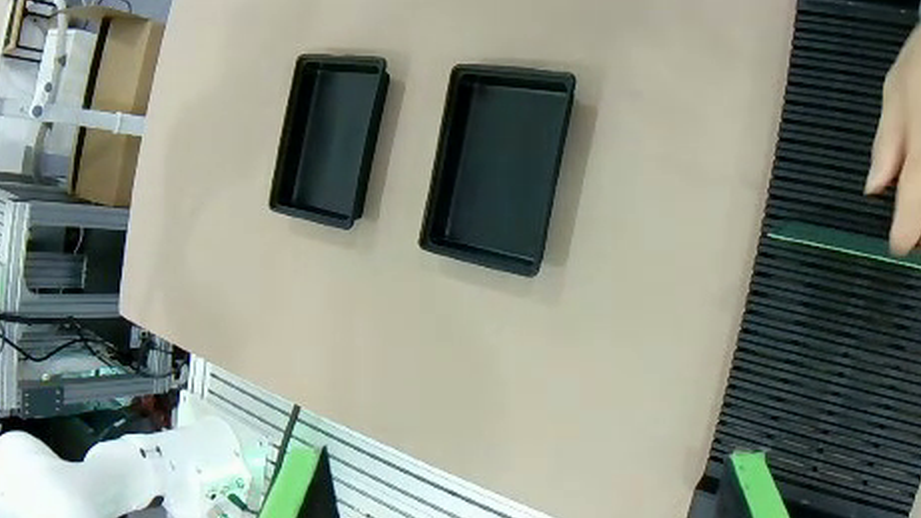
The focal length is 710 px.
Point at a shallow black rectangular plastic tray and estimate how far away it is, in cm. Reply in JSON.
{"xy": [504, 125], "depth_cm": 69.5}
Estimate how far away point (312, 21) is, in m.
0.833
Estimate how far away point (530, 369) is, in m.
0.680
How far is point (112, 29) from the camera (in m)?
1.980
